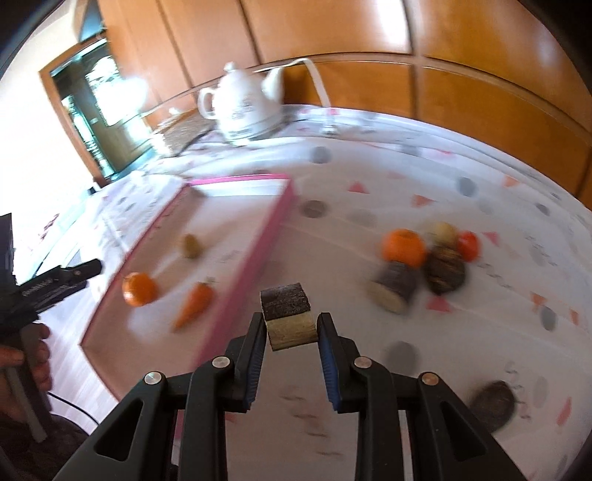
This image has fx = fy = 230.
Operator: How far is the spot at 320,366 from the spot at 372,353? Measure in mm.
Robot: 40 millimetres
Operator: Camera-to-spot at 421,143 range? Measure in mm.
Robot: 297 millimetres
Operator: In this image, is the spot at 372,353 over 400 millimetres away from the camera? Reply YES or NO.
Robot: NO
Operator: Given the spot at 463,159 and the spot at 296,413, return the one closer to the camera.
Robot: the spot at 296,413
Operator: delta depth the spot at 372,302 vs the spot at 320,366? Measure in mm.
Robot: 24 millimetres
